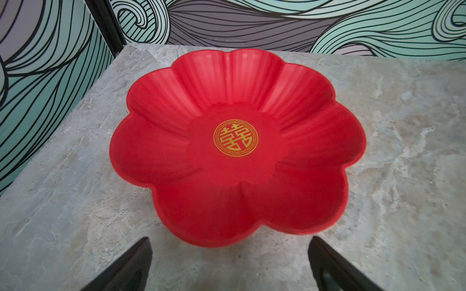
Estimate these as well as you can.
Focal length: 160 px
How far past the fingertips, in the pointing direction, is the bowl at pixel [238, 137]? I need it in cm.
14.4 centimetres from the fingertips.
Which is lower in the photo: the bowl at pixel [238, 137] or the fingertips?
In the photo, the fingertips appear lower than the bowl at pixel [238, 137].
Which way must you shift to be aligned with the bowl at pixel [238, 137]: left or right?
Right, judging by the image.
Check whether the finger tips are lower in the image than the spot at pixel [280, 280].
No.
